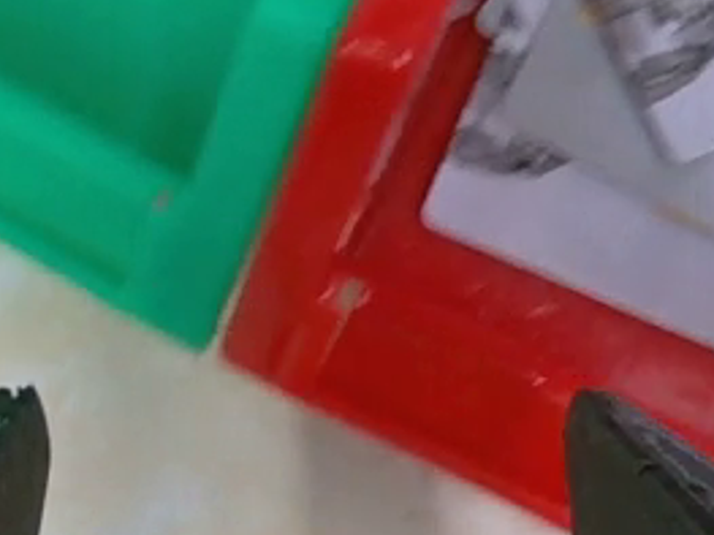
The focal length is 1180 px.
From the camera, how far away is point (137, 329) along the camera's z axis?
0.213m

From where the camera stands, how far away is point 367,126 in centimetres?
14.5

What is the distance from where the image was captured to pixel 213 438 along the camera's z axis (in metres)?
0.211

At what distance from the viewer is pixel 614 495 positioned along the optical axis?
0.129 metres

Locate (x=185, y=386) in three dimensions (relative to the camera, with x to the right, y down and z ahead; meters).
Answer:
(-0.031, 0.021, 0.212)

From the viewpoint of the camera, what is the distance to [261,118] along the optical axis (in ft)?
0.488

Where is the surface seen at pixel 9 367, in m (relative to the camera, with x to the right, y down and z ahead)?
(-0.063, 0.018, 0.212)

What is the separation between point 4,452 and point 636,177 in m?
0.122

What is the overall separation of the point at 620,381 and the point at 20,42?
12.5 centimetres

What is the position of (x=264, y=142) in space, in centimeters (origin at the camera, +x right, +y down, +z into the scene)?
(-1.2, -1.6, 15.1)

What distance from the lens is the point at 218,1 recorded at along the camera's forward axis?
0.216 metres

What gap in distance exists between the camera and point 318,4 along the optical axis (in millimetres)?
139

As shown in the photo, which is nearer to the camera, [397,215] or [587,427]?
[587,427]

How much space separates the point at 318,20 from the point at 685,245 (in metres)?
0.097

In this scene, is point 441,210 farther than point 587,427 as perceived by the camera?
Yes

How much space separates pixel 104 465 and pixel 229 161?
79mm

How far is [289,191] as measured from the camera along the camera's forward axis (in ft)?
0.510

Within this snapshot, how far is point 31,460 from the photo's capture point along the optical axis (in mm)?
149

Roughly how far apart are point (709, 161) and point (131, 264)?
10.4 centimetres

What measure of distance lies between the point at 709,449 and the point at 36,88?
0.137m
